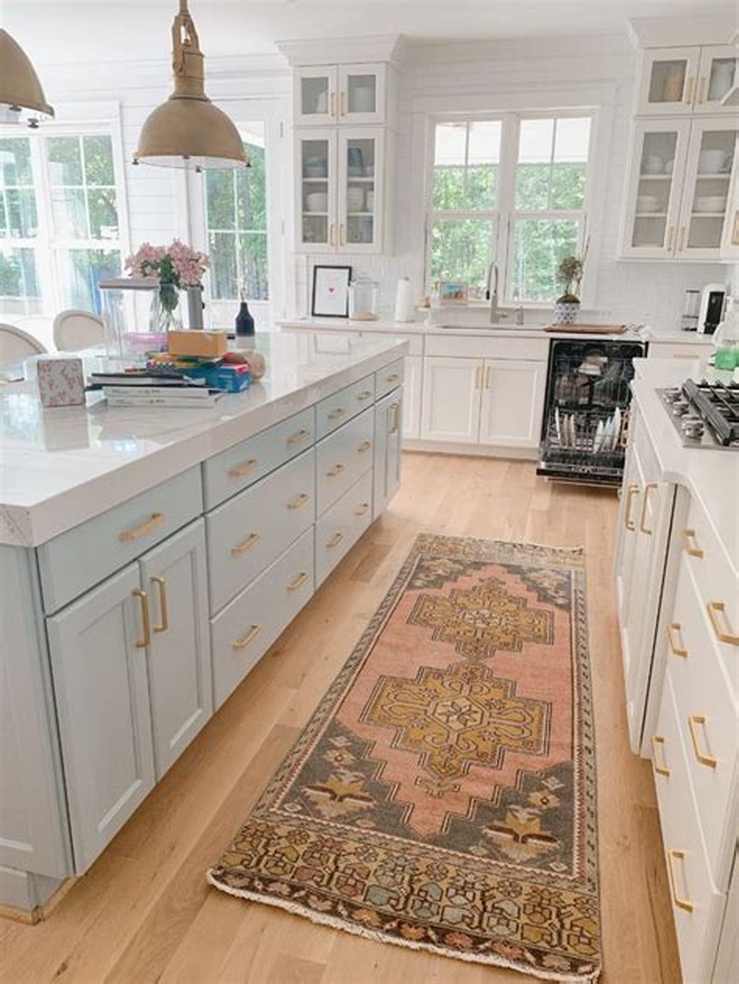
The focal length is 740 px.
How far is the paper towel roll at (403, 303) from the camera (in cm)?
521.5
